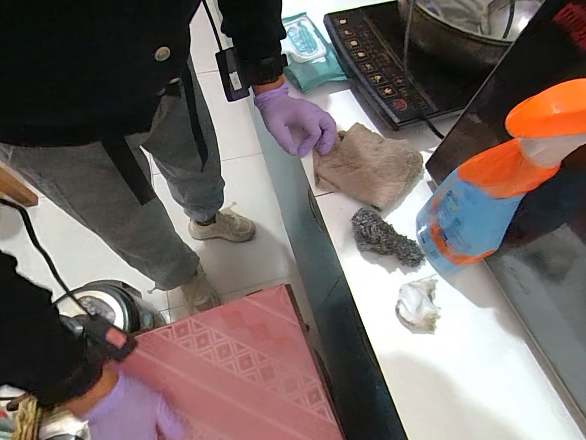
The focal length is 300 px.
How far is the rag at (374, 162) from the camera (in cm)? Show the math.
Opposite edges: (314, 152), (412, 189)
Physical span ≈ 16.1 cm
Span in the image = √((412 − 314)² + (189 − 152)²) = 105 px
Distance = focal length × physical span / span in the image = 300 × 16.1 / 105 = 46.0 cm
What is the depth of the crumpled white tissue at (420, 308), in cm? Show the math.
Opposite edges: (421, 278), (421, 333)
Physical span ≈ 6.9 cm
Span in the image = 333 − 278 = 55 px
Distance = focal length × physical span / span in the image = 300 × 6.9 / 55 = 37.6 cm
